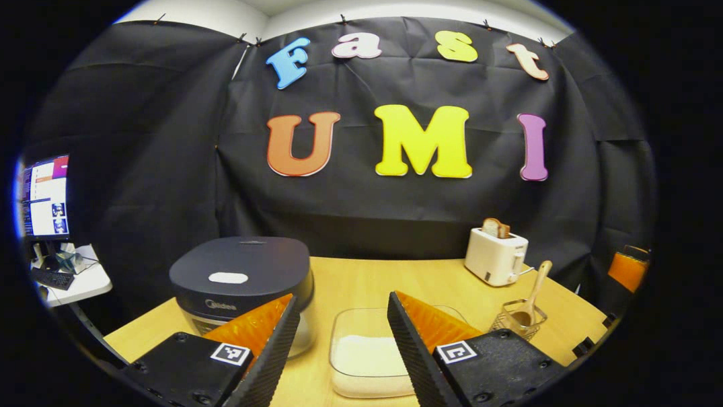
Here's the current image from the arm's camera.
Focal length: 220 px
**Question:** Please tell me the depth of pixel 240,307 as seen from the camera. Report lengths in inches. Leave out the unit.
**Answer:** 7.0

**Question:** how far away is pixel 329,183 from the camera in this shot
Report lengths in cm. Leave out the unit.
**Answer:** 70.1

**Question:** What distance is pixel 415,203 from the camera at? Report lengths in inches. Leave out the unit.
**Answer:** 26.1

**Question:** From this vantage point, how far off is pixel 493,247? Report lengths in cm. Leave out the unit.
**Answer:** 47.1

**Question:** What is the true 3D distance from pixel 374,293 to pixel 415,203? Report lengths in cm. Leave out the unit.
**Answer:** 34.2

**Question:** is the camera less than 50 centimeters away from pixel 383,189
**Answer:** no

